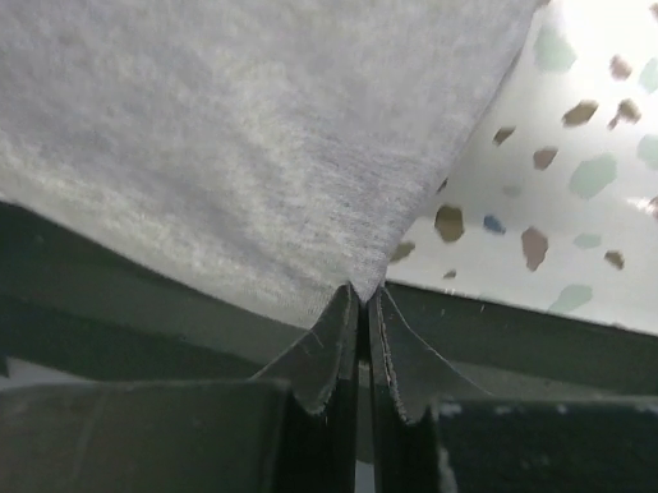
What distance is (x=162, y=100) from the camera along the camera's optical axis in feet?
0.690

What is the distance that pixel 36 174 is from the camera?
179 mm

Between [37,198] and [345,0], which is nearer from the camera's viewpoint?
[37,198]

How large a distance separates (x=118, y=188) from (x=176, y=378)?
17.2cm

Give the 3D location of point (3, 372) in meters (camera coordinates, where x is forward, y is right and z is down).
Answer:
(0.366, -0.226, 0.087)

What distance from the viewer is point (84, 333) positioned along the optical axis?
33.0 cm

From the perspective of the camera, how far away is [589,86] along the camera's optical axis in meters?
0.200

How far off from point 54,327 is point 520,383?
0.289 metres

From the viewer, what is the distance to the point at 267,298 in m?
0.168

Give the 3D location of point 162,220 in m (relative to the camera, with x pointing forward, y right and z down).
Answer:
(0.173, -0.055, -0.009)

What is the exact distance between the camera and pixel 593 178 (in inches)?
8.28

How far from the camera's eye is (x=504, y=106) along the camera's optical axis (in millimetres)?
214

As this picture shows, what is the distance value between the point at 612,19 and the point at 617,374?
0.525ft

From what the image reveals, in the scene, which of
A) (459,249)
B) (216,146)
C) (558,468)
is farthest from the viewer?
(459,249)

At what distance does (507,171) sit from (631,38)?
71mm

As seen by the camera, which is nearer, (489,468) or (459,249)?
(489,468)

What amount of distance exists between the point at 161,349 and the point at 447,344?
0.173 m

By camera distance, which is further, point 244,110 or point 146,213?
point 244,110

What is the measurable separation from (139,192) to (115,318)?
16.7 cm

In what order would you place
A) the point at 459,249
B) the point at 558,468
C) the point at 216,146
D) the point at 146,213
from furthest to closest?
the point at 459,249 → the point at 216,146 → the point at 146,213 → the point at 558,468

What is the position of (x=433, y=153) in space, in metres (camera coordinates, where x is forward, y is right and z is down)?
(0.207, 0.044, -0.039)

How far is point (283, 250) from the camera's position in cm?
16.8

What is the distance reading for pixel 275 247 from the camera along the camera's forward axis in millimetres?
169
